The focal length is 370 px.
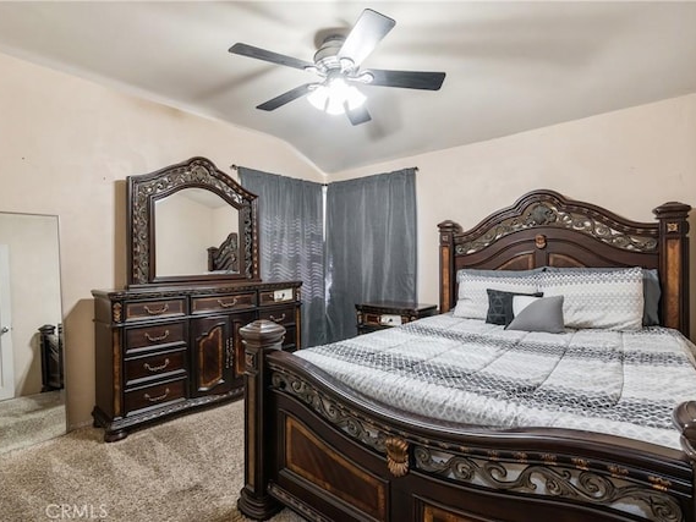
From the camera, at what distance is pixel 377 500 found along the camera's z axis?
133 centimetres

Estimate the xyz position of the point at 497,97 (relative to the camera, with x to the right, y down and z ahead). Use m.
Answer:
(1.17, -1.29, 2.95)

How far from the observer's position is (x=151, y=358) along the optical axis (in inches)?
105

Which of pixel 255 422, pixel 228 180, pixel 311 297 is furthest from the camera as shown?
pixel 311 297

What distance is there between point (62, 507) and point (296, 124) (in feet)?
11.1

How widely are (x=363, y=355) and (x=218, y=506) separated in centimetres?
105

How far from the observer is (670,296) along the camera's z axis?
2.59 m

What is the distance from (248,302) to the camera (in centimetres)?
328

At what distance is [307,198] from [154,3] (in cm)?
254

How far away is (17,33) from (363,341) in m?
2.84

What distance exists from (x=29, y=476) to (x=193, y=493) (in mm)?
1001

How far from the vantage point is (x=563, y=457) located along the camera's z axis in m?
0.94

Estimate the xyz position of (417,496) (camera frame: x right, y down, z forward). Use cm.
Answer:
(23, 77, 121)

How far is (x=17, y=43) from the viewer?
229 centimetres

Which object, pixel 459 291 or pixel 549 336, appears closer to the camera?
pixel 549 336

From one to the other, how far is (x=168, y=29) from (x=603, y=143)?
321 cm

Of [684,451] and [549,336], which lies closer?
[684,451]

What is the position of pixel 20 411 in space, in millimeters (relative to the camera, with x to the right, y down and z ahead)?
(-2202, 1009, 2392)

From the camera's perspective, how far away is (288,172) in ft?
13.9

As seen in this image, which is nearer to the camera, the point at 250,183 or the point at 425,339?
the point at 425,339

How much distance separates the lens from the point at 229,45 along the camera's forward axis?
2393 millimetres

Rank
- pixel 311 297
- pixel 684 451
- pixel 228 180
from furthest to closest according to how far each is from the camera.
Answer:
1. pixel 311 297
2. pixel 228 180
3. pixel 684 451

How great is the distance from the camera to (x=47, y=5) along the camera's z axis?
2019 mm
